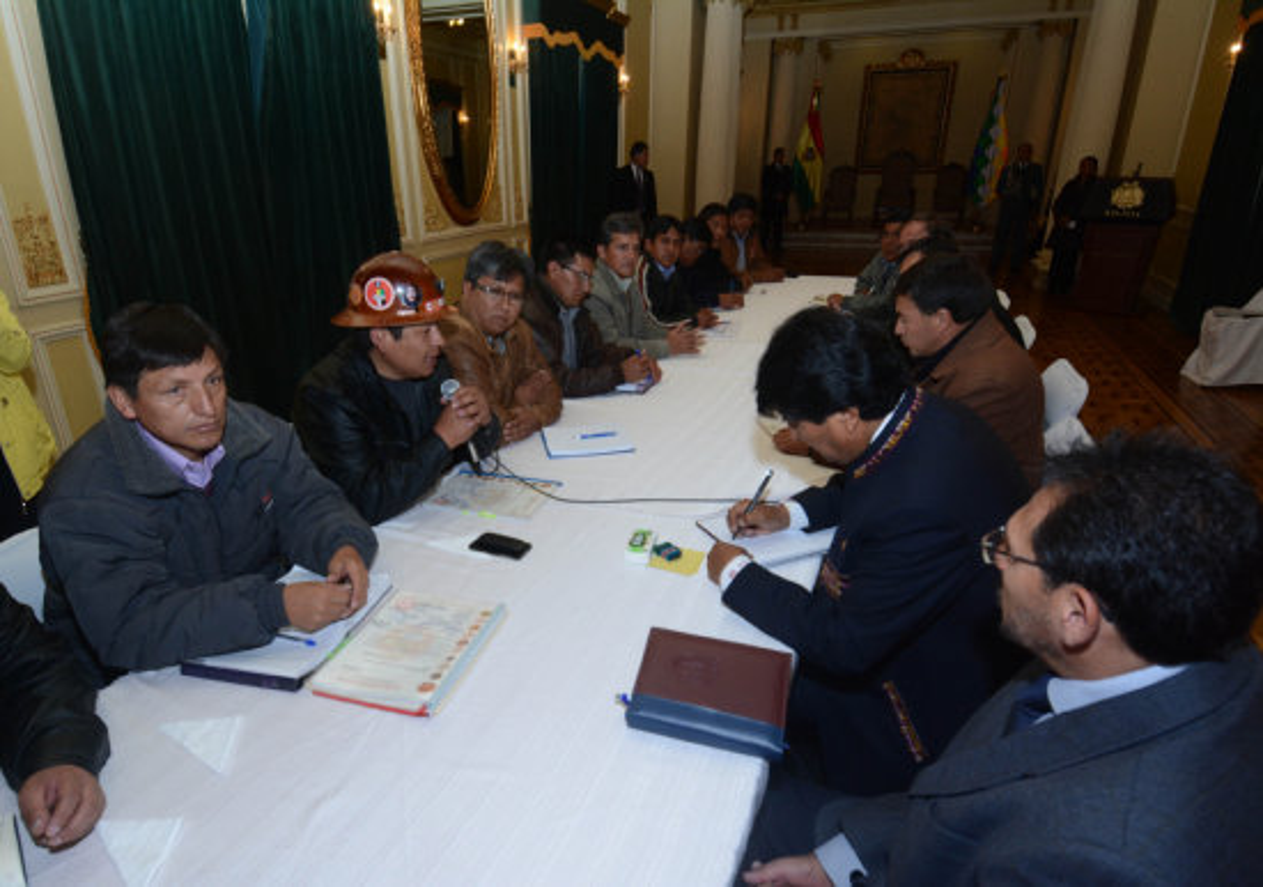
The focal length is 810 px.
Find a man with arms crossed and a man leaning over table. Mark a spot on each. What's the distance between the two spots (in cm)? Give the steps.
Man with arms crossed: pixel (187, 511), depth ≈ 148.3 cm
Man leaning over table: pixel (878, 557), depth ≈ 139.5 cm
Difference in the image plane ≈ 123.8 cm
Depth difference = 148.3 - 139.5 = 8.8 cm
Straight-line distance = sqrt(difference in the image plane^2 + depth difference^2) = sqrt(123.8^2 + 8.8^2) = 124.1 cm
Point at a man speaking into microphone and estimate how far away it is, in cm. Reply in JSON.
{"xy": [391, 394], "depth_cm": 201.7}
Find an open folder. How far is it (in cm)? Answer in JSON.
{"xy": [288, 646], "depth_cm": 135.0}
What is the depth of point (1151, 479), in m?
0.936
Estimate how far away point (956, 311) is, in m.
2.311
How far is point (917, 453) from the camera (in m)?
1.437
